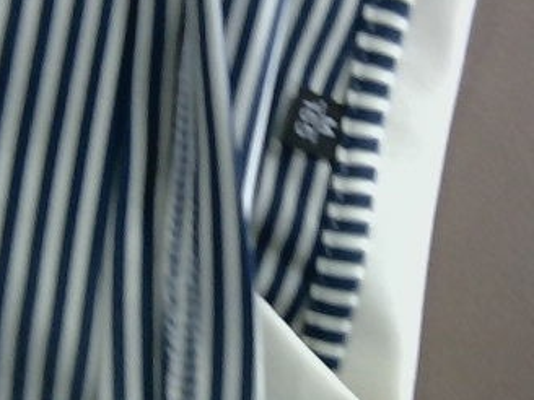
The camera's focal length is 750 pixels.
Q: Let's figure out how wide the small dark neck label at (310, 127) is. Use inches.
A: 0.5 in.
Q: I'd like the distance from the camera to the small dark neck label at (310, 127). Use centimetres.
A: 17.7 cm.
